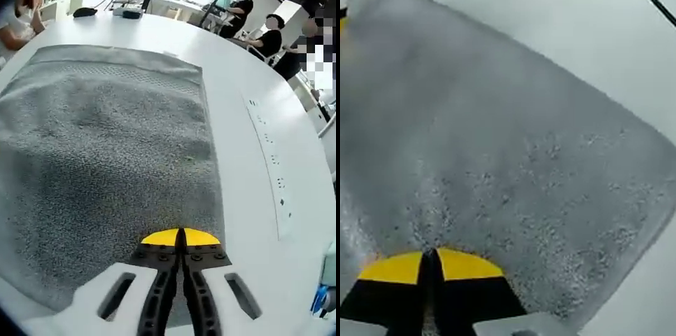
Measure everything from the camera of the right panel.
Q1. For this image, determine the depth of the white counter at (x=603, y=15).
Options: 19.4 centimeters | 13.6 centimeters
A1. 19.4 centimeters

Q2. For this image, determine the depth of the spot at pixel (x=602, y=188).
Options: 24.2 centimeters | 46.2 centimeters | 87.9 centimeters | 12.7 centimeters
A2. 12.7 centimeters

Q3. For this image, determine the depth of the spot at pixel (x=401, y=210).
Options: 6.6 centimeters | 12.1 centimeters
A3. 12.1 centimeters

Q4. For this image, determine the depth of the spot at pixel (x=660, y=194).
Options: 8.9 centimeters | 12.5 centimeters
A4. 12.5 centimeters

